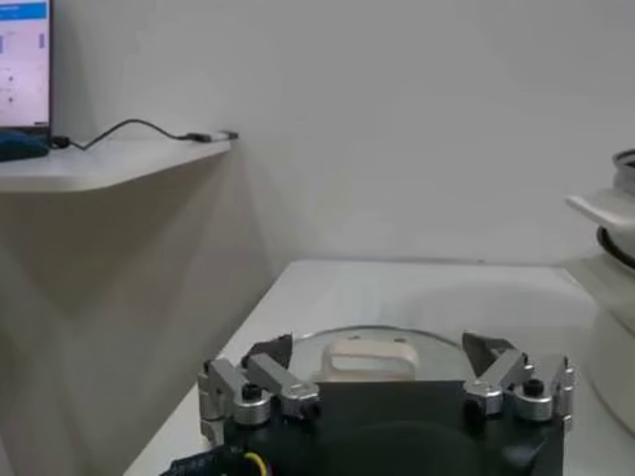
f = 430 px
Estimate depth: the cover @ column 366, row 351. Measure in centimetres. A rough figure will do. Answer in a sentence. The cover @ column 366, row 351 appears at a camera distance of 36 cm.
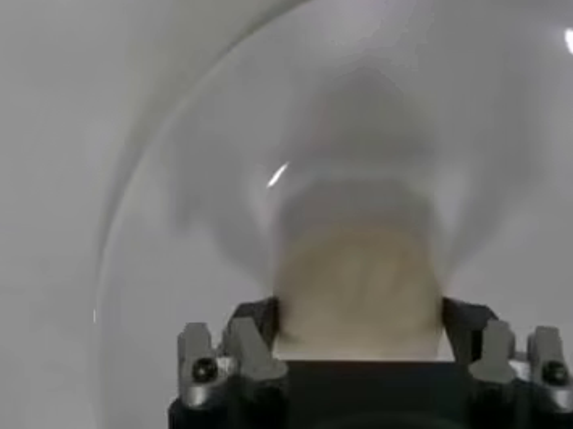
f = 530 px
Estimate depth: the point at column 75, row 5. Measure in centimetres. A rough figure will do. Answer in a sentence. The point at column 75, row 5 appears at a camera distance of 24 cm.
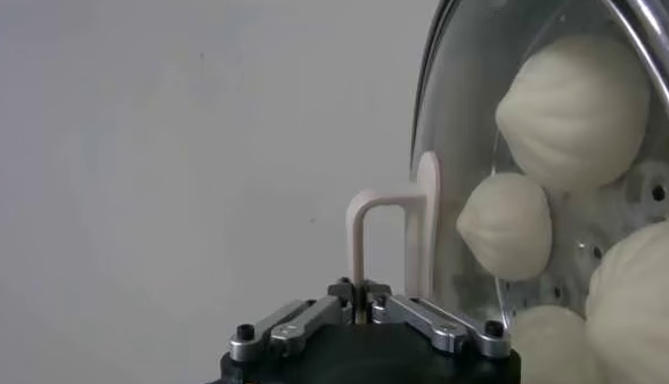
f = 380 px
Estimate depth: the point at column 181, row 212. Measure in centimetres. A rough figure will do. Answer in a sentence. The point at column 181, row 212 appears at a camera distance of 54 cm.
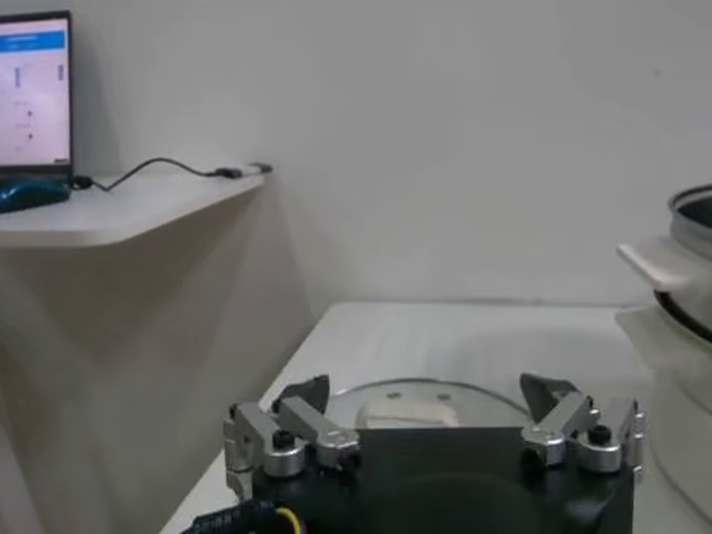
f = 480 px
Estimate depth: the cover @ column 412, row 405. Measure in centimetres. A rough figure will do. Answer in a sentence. The cover @ column 412, row 405 appears at a camera distance of 39 cm.
